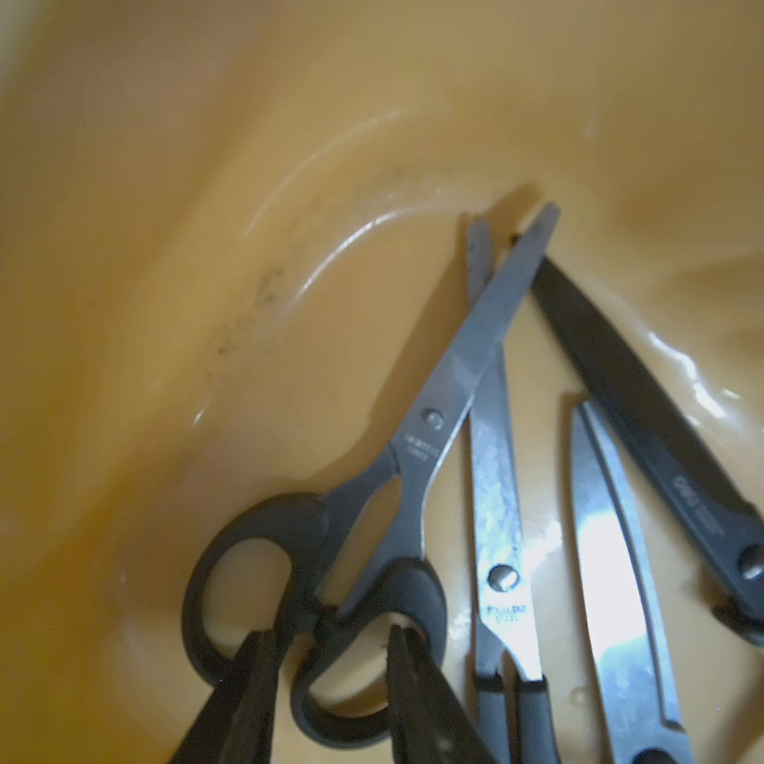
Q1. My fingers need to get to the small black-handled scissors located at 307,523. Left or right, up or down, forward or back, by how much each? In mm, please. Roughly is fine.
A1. left by 8 millimeters, then up by 15 millimeters, then forward by 16 millimeters

